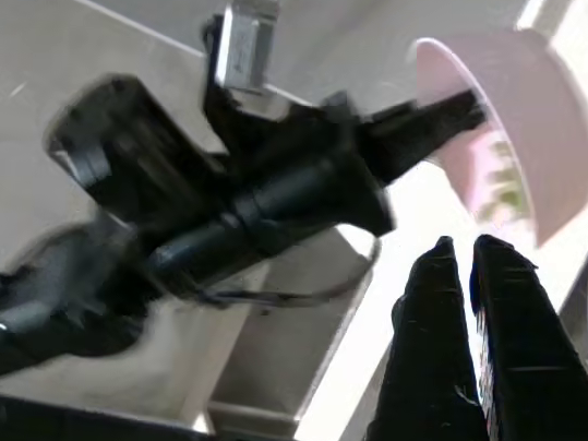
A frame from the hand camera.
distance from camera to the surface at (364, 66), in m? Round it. 0.8
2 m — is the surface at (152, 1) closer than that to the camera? yes
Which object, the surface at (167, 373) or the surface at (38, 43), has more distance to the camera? surface at (167, 373)
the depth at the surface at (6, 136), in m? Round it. 1.3
